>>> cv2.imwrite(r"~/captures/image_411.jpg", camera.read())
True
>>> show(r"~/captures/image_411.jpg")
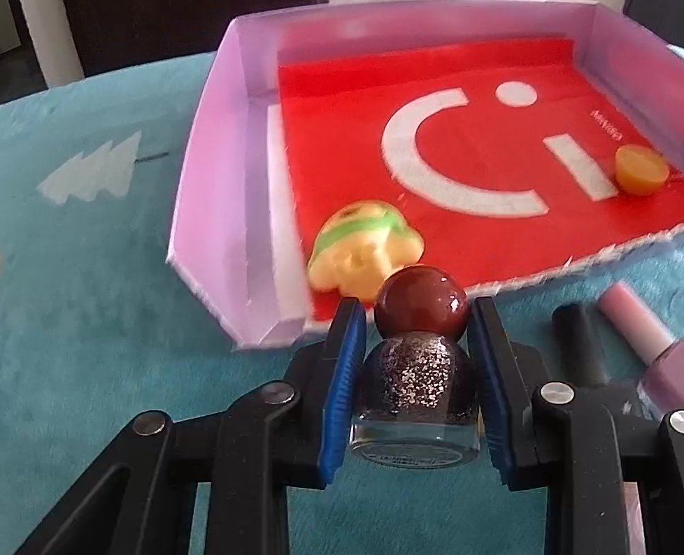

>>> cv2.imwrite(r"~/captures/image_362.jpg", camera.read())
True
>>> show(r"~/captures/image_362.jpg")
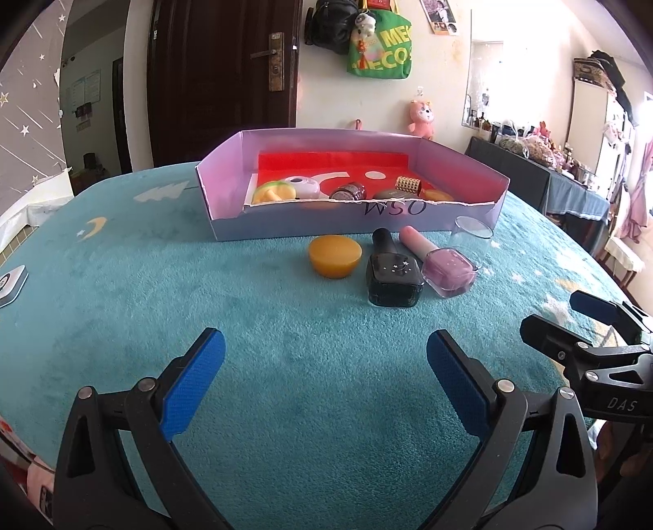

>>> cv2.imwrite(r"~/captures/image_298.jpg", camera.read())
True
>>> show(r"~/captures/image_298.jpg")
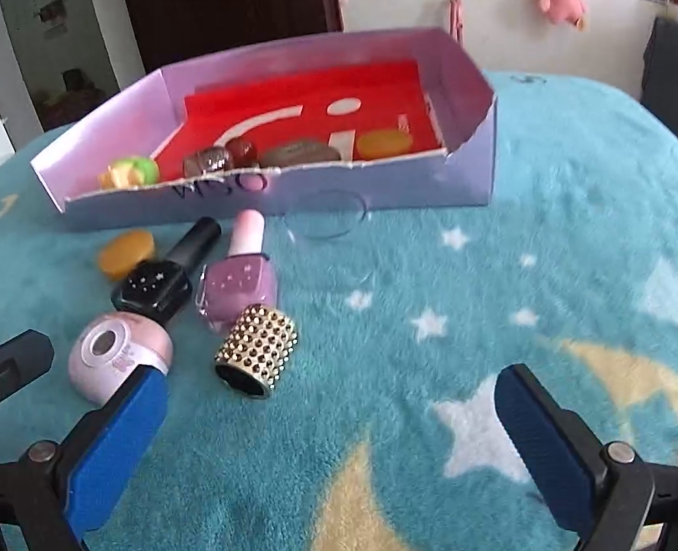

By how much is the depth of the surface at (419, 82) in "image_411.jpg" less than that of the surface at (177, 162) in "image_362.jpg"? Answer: 75.5cm
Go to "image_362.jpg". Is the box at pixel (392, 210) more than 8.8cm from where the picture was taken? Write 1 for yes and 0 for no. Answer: 1
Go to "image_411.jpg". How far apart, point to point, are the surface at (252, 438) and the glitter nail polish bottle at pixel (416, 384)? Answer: 3.9cm
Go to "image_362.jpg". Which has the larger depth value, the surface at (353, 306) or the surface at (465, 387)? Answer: The surface at (353, 306)
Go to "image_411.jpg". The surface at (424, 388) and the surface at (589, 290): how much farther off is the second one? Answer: 9.1cm
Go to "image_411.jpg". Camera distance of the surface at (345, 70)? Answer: 28.4cm
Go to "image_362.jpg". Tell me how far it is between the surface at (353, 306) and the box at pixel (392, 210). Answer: 9.5cm
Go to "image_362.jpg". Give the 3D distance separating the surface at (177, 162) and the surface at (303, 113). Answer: 69.0cm
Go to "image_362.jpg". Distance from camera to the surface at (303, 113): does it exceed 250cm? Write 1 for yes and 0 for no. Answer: 0
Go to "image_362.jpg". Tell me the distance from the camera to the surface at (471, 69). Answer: 99.9cm
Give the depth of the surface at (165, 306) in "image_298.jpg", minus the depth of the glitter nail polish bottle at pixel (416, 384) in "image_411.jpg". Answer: 8.0cm
